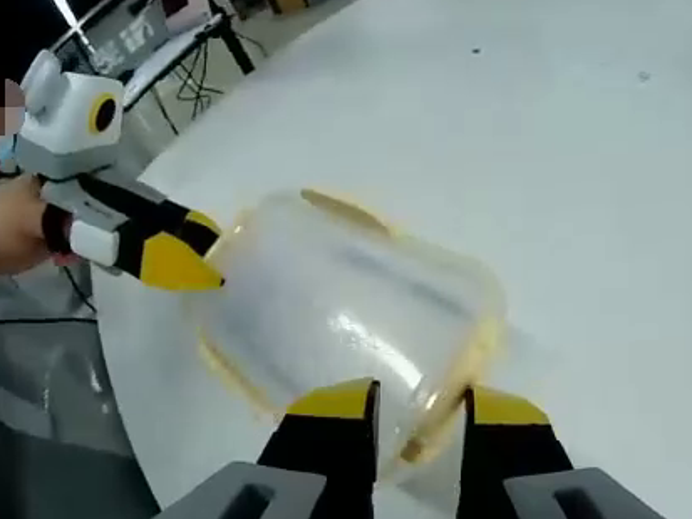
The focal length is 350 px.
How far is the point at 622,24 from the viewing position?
297mm

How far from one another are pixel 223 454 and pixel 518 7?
26.84 inches

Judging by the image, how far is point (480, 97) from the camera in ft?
1.03

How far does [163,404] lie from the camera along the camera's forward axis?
0.28 metres

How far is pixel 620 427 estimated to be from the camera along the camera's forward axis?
13.0 cm

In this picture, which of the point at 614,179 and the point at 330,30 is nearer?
the point at 614,179

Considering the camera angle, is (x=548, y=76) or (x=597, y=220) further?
(x=548, y=76)

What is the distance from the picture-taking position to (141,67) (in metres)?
0.71

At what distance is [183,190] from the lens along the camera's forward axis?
476 mm

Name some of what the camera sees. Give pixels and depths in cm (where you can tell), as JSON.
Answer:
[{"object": "white counter", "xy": [662, 159], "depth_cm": 18.8}, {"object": "clear plastic container", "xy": [352, 302]}]

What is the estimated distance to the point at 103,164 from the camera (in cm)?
21.4

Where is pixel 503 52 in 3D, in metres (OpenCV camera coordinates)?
(0.184, -0.252, 0.348)

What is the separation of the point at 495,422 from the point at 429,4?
2.342 ft

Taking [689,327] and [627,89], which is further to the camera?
[627,89]

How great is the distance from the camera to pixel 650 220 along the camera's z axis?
17.5 centimetres

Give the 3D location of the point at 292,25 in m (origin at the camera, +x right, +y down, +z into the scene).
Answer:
(-0.752, -2.735, 3.553)

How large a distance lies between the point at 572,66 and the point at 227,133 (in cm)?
49.4

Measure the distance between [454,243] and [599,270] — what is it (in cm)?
10.0
